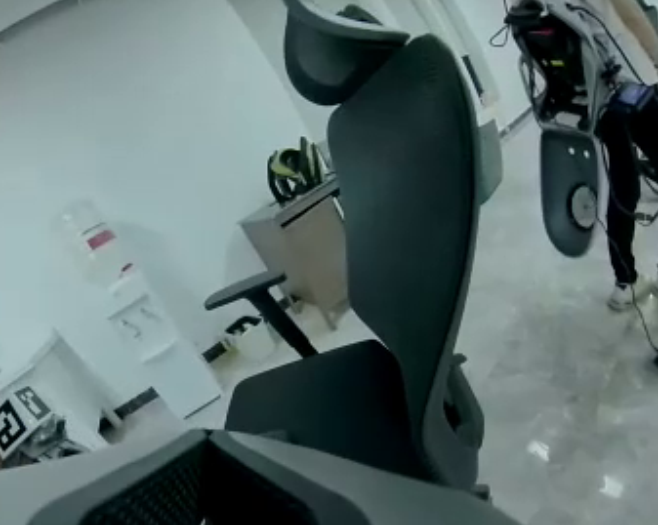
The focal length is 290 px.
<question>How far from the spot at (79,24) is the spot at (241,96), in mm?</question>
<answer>1270 millimeters</answer>
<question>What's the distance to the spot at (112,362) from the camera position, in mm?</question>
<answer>1488 millimeters</answer>
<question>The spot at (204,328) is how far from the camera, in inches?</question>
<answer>72.7 inches</answer>
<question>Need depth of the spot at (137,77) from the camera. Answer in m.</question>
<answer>1.484 meters</answer>
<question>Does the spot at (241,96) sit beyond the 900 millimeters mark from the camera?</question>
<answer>yep</answer>
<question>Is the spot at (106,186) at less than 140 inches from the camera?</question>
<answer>yep</answer>
